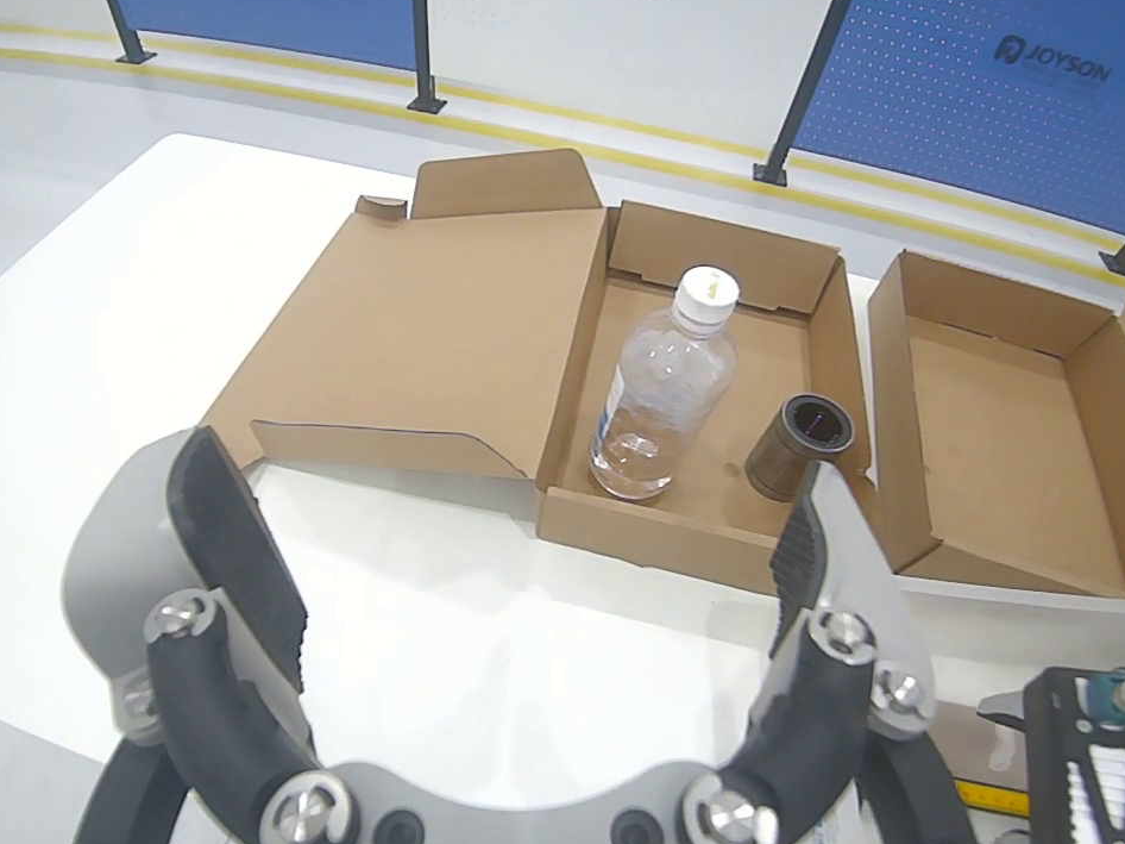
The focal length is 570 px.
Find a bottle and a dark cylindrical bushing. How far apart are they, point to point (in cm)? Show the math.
Bottle: pixel (674, 373), depth ≈ 31.7 cm
Dark cylindrical bushing: pixel (811, 430), depth ≈ 40.9 cm
Offset in the image plane ≈ 12.9 cm
Depth offset = 40.9 - 31.7 = 9.2 cm
Straight-line distance = √(offset in the image plane² + depth offset²) = √(12.9² + 9.2²) = 15.8 cm
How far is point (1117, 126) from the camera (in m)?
1.747
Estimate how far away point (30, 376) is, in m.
0.457
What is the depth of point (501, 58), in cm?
220.3
